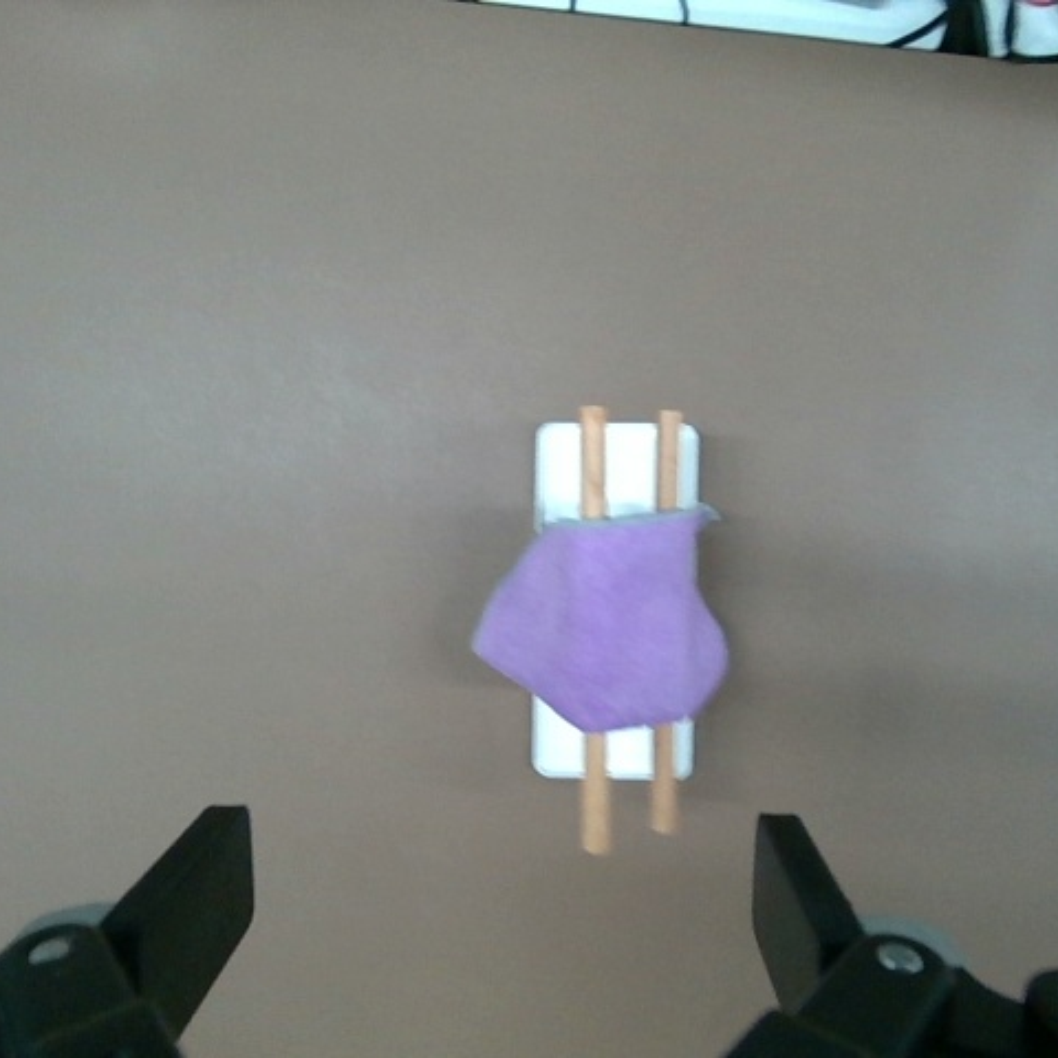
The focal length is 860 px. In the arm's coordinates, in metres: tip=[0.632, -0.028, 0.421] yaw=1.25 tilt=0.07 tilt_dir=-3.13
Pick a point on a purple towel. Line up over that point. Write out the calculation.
Purple towel: pixel (600, 622)
Spot straight below the gripper: (555, 646)
Gap right in the picture ≈ 0.023 m
Gap up in the picture ≈ 0.012 m
Picture right, in the arm's axes = (cos(yaw), sin(yaw)) = (cos(1.25), sin(1.25)) = (0.315, 0.949)
Picture up, in the arm's axes = (-sin(yaw), cos(yaw)) = (-0.949, 0.315)
Move = gap right × picture right + gap up × picture up = 0.023 × (0.315, 0.949) + 0.012 × (-0.949, 0.315) = (-0.004, 0.026) m
Target = tip + move = (0.632, -0.028) + (-0.004, 0.026) = (0.628, -0.002) m
Length of the move = √((-0.004)² + 0.026²) = 0.026 m
Lined up already (within 0.02 m)? 0.026 ≥ 0.02, so no
